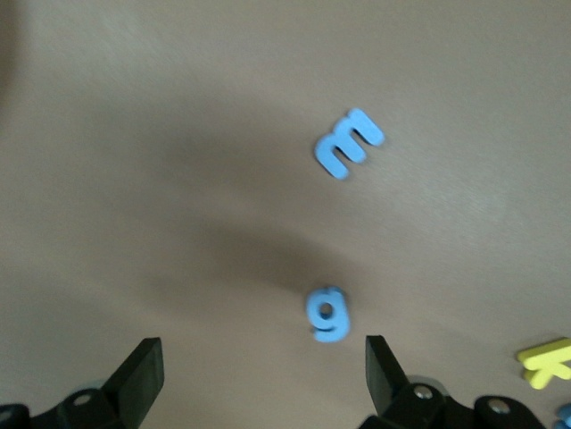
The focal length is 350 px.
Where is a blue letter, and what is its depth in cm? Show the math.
Position in the image: (358, 122)
Edge pixels: (333, 128), (363, 160)
Size in pixels = √((363 − 333)² + (160 − 128)²) = 44 px
Real size ≈ 2.5 cm
Distance from the camera = focal length × real size / size in pixels = 350 × 2.5 / 44 = 19.9 cm
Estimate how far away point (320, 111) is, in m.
0.201
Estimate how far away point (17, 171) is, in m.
0.225
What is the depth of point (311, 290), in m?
0.220
